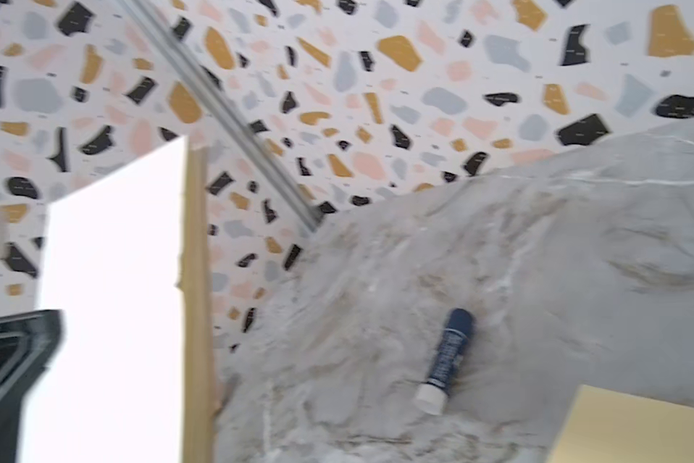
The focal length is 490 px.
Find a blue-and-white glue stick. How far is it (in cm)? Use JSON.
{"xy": [432, 393], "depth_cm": 42.8}
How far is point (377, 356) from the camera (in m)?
0.55
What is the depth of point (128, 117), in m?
0.80
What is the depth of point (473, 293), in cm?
51.6
